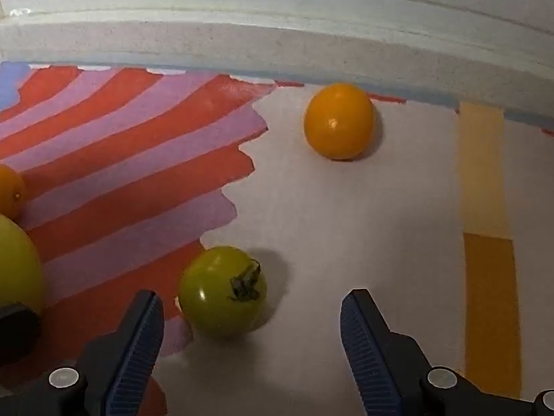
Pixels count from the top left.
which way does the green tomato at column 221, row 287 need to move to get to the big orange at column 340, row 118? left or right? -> Right.
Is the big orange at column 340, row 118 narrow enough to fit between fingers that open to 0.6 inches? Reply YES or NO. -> NO.
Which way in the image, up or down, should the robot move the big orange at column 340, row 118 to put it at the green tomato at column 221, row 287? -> Down.
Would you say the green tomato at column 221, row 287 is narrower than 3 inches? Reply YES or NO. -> YES.
